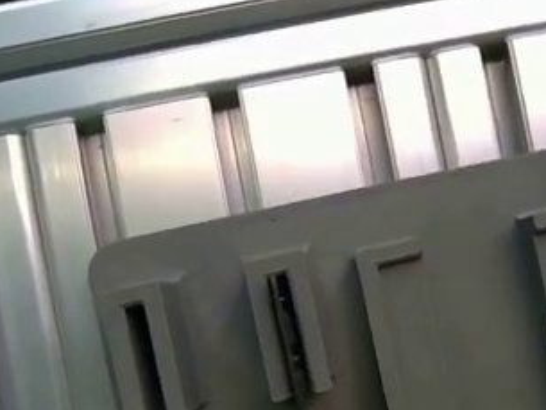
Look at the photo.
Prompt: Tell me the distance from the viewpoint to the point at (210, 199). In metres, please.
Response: 0.203

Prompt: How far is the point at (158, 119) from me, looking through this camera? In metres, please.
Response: 0.206

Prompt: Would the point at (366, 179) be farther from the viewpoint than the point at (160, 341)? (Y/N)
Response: Y

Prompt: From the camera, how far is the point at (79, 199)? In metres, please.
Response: 0.204

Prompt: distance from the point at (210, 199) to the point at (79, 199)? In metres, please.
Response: 0.037

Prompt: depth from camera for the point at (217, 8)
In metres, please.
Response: 0.209

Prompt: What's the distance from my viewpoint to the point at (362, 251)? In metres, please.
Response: 0.185

